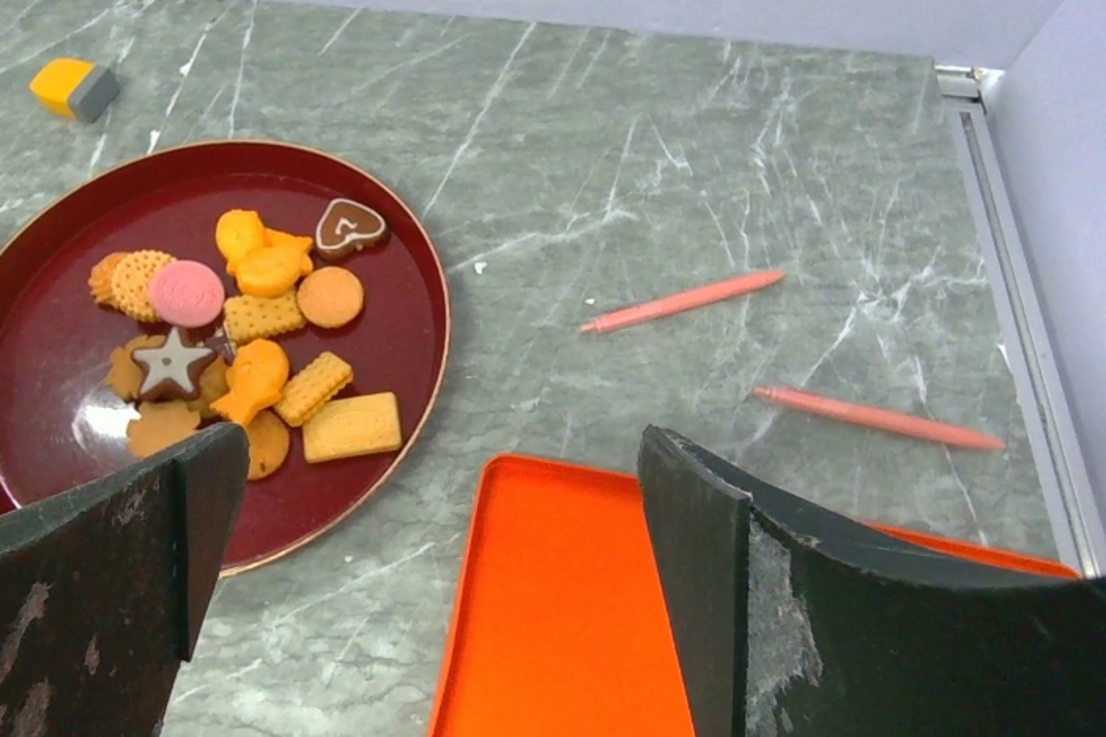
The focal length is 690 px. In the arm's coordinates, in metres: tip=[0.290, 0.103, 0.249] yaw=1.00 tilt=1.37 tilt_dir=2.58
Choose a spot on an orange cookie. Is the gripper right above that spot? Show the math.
Orange cookie: pixel (331, 287)
Going straight down, the gripper lands at: (472, 607)
Offset right in the picture ≈ -0.089 m
Offset up in the picture ≈ 0.190 m
Picture right, in the arm's axes = (cos(yaw), sin(yaw)) = (cos(1.00), sin(1.00)) = (0.540, 0.841)
Picture up, in the arm's axes = (-sin(yaw), cos(yaw)) = (-0.841, 0.540)
Move = offset right · picture right + offset up · picture up = -0.089 · (0.540, 0.841) + 0.190 · (-0.841, 0.540) = (-0.208, 0.028) m
Goal = tip + move = (0.290, 0.103) + (-0.208, 0.028) = (0.082, 0.131) m
Distance to move = √((-0.208)² + 0.028²) = 0.210 m
Lined up (within 0.02 m)? 0.210 ≥ 0.02, so no
